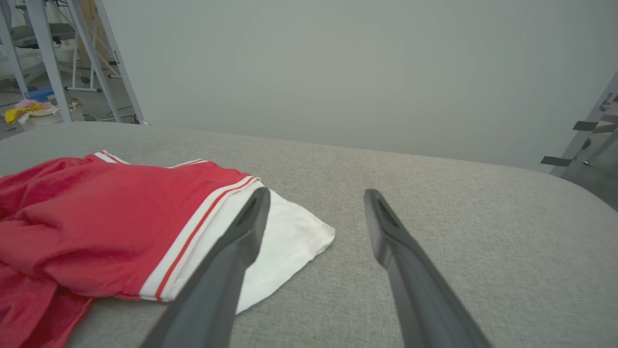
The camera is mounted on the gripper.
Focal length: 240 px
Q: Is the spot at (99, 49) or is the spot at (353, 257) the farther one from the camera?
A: the spot at (99, 49)
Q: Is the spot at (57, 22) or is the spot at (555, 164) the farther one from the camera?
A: the spot at (57, 22)
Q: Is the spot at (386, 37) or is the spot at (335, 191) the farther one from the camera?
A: the spot at (386, 37)
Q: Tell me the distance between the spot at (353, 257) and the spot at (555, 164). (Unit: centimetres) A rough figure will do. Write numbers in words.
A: sixty-seven centimetres
